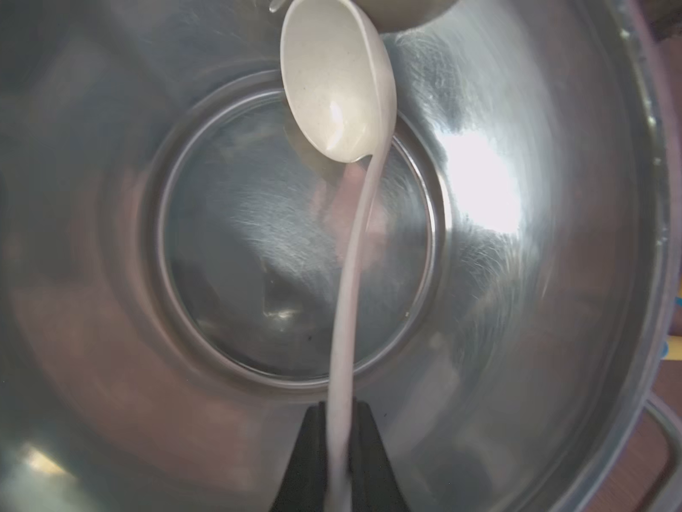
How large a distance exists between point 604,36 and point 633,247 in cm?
7.2

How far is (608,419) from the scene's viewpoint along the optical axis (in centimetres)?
11.1

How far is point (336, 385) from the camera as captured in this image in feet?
0.282

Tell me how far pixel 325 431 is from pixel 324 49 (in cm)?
14.1

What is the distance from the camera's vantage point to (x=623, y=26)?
0.097 metres

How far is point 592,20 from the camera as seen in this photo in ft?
0.338

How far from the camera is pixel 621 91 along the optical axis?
10.8 cm

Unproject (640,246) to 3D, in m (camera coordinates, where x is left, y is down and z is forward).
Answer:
(-0.113, -0.003, 0.116)

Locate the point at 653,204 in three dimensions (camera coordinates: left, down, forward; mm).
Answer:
(-112, -17, 111)

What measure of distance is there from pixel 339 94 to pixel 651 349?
0.155m

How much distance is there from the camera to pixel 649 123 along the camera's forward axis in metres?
0.105

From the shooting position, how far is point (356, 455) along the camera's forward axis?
0.230ft

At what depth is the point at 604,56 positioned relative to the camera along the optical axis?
0.106 meters

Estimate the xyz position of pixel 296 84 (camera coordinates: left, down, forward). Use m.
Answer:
(0.023, -0.080, 0.143)

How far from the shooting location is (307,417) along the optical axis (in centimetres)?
8.2
